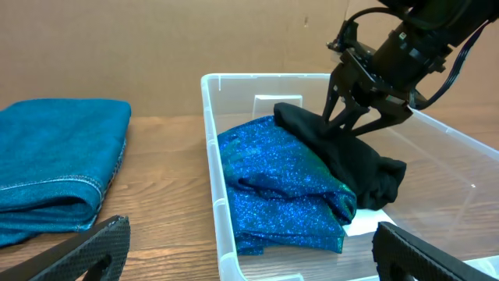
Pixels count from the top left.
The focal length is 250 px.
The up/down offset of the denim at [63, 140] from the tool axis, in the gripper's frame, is 90 millimeters down.
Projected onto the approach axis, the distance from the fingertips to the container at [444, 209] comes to 170 millimeters.
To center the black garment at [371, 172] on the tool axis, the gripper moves 146 millimeters to the right and 96 millimeters down.
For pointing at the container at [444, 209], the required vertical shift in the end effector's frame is down.
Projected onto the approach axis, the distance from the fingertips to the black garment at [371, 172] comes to 186 millimeters.
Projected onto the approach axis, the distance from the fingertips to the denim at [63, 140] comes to 261 millimeters.
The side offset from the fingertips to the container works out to 239 millimeters to the right.
